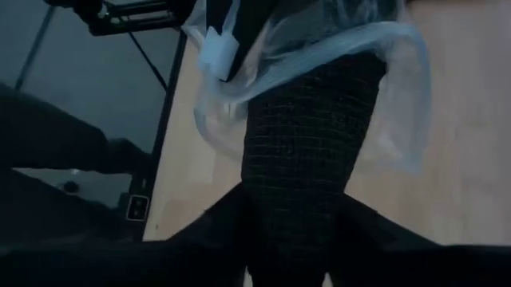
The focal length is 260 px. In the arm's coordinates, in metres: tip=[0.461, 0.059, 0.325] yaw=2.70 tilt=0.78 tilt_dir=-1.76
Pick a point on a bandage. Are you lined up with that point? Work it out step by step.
Bandage: pixel (307, 136)
Where the gripper would land, going straight down: (282, 188)
Offset right in the image ≈ 0.013 m
Offset up in the image ≈ 0.008 m
Image right, in the arm's axes = (cos(yaw), sin(yaw)) = (cos(2.70), sin(2.70)) = (-0.904, 0.427)
Image up, in the arm's axes = (-sin(yaw), cos(yaw)) = (-0.427, -0.904)
Move = offset right · image right + offset up · image up = 0.013 · (-0.904, 0.427) + 0.008 · (-0.427, -0.904) = (-0.015, -0.002) m
Goal = tip + move = (0.461, 0.059) + (-0.015, -0.002) = (0.446, 0.057) m
Length of the move = √((-0.015)² + (-0.002)²) = 0.015 m
Lined up (within 0.02 m)? 0.015 < 0.02, so yes
